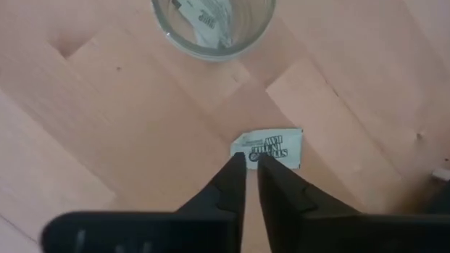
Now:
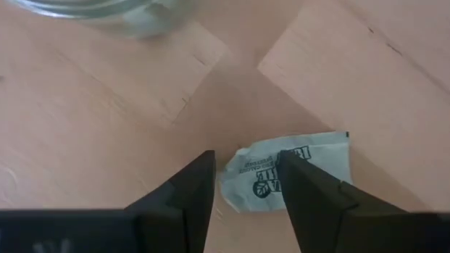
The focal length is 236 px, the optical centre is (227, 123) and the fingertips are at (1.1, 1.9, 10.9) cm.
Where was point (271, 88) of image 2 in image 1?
[269, 101]
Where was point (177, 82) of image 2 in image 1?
[221, 89]
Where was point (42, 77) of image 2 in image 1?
[144, 73]
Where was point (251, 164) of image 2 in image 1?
[249, 142]
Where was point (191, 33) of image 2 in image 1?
[233, 64]
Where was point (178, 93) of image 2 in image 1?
[220, 96]
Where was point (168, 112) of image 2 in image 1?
[211, 105]
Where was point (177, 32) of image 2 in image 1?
[227, 62]
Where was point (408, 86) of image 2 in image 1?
[339, 113]
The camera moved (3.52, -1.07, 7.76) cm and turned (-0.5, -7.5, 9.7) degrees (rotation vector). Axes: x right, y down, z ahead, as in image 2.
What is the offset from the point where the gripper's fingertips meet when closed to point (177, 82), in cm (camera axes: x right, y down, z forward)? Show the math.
Match in image 1: (221, 89)
Lens distortion: small
Without the rotation = (221, 89) rotated by (0.5, 7.5, -9.7) degrees = (246, 86)
Disparity in x = 246 - 177 = 69 px
Pixels from centre = 246 - 227 = 19 px
Depth = (focal length × move right - pixels from centre × move ahead) / disparity = (236 × 3.52 - 19 × 7.76) / 69 = (830.72 - 147.44) / 69 = 683.28 / 69 = 9.9 cm
Right of the camera = (x - centre x) × depth / focal length = (177 - 227) × 9.9 / 236 = -2.1 cm
Down from the camera = (y - centre y) × depth / focal length = (82 - 123) × 9.9 / 236 = -1.7 cm
From the fingertips = (right, down, depth) - fingertips = (-2.1, -1.7, 9.9) - (1.1, 1.9, 10.9) = (-3.2, -3.6, -1.0) cm
Would closing now pinch that exact spot? no
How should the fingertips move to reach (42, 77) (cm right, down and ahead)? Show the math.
Match in image 1: (144, 73)
Lens distortion: small
Without the rotation = (144, 73) rotated by (0.5, 7.5, -9.7) degrees = (170, 84)
Disparity in x = 170 - 42 = 128 px
Pixels from centre = 170 - 227 = -57 px
Depth = (focal length × move right - pixels from centre × move ahead) / disparity = (236 × 3.52 - (-57) × 7.76) / 128 = (830.72 - (-442.32)) / 128 = 1273.04 / 128 = 9.9 cm
Right of the camera = (x - centre x) × depth / focal length = (42 - 227) × 9.9 / 236 = -7.8 cm
Down from the camera = (y - centre y) × depth / focal length = (77 - 123) × 9.9 / 236 = -1.9 cm
From the fingertips = (right, down, depth) - fingertips = (-7.8, -1.9, 9.9) - (1.1, 1.9, 10.9) = (-8.9, -3.8, -1.0) cm
Would closing now pinch that exact spot? no
